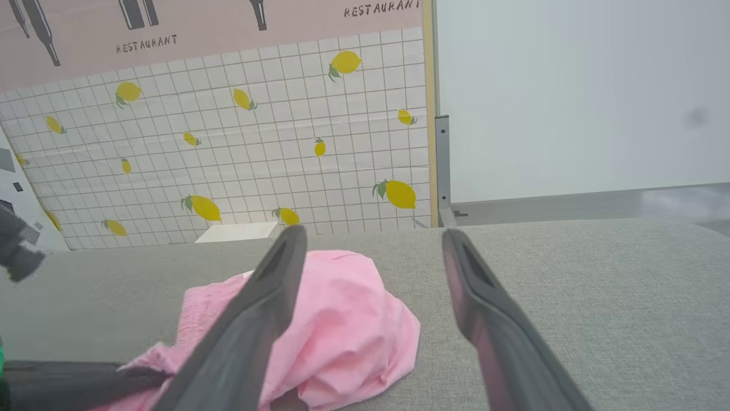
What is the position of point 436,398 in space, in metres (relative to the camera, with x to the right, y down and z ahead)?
(0.048, 0.130, 0.231)

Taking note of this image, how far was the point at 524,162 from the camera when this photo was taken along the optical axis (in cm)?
104.0

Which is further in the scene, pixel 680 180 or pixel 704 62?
pixel 680 180

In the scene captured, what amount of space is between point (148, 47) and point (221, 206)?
1.471ft

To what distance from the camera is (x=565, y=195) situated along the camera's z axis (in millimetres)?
1073

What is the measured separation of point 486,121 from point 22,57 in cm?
128.1

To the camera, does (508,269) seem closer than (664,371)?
No

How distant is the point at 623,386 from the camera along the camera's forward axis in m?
0.221

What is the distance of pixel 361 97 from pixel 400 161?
0.191 m

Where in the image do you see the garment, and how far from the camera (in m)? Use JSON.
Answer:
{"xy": [341, 333], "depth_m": 0.224}

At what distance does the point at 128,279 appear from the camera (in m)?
0.416

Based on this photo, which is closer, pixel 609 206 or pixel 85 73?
pixel 85 73

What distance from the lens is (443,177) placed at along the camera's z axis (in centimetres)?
107.1

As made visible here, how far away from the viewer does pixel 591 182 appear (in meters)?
1.046

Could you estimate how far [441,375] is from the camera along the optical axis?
24.5 centimetres

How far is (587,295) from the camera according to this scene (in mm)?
303

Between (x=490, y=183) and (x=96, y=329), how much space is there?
1012 mm

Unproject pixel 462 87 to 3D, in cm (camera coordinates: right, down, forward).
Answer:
(27.4, -33.1, 96.5)
